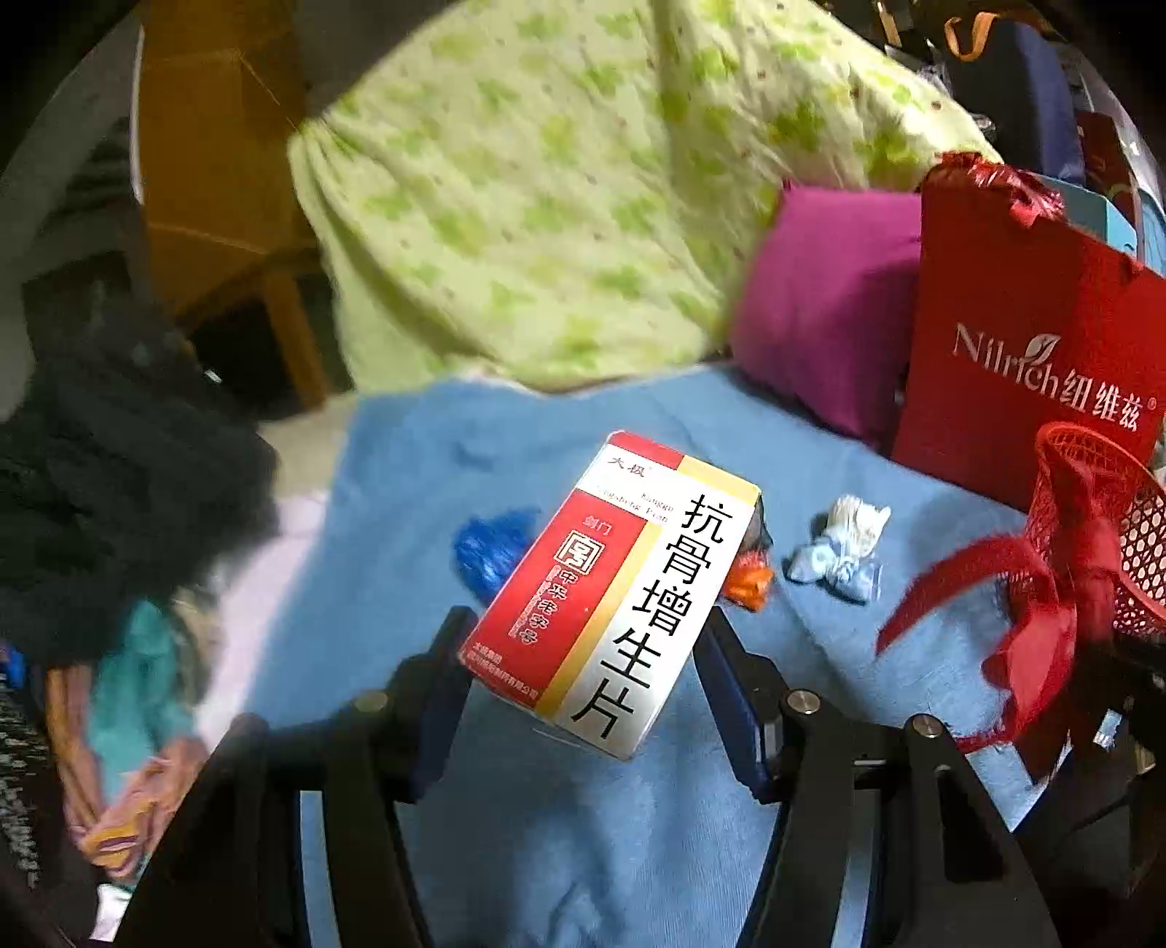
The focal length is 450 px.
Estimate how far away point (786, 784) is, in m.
0.060
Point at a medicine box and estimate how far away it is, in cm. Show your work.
Pixel: (620, 591)
Endpoints: (535, 541), (699, 631)
Apparent span = √((699 − 535)² + (631 − 541)²) = 187 px
Physical span ≈ 4.6 cm
Distance = focal length × physical span / apparent span = 450 × 4.6 / 187 = 11.1 cm
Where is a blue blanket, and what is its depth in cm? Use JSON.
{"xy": [511, 839], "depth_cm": 22.1}
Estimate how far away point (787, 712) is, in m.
0.072
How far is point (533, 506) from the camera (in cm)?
51.2
